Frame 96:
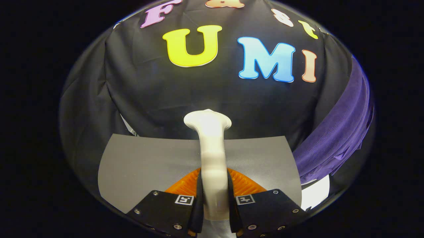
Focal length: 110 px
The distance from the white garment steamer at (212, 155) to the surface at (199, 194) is 5.7cm.
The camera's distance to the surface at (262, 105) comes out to 68.2cm.
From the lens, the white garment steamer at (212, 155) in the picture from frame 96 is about 12.4cm away.
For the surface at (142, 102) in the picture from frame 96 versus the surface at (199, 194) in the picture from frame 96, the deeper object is the surface at (142, 102) in the picture from frame 96.
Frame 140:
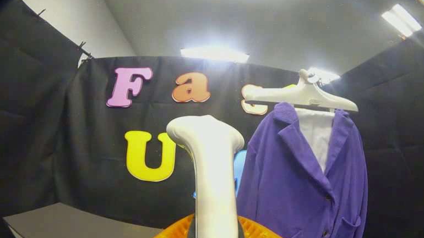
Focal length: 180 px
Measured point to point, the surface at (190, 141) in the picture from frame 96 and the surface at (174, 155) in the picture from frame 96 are 5.4cm apart.
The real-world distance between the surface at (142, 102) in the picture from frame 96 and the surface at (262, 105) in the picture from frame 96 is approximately 80.0cm.
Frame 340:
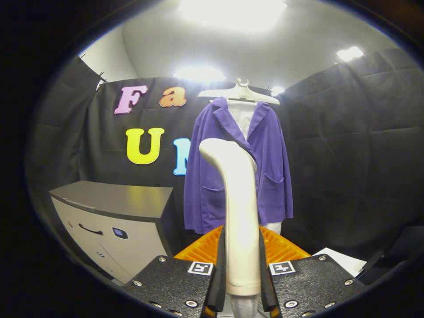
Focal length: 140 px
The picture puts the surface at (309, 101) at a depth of 80.5cm.
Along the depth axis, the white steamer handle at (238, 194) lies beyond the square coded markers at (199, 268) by 6.4cm.
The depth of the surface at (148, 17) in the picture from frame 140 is 179.2cm.
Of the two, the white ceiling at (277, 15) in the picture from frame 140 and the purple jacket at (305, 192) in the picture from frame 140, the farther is the white ceiling.
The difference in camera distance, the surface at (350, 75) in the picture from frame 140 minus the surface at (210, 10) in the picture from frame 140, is -83.3cm.
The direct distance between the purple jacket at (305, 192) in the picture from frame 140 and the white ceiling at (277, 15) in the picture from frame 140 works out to 228.2cm.
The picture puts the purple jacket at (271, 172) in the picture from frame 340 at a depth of 50.7cm.
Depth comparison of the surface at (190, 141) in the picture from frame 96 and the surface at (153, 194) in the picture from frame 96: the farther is the surface at (190, 141) in the picture from frame 96.
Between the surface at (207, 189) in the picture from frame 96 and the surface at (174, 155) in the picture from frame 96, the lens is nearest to the surface at (207, 189) in the picture from frame 96.
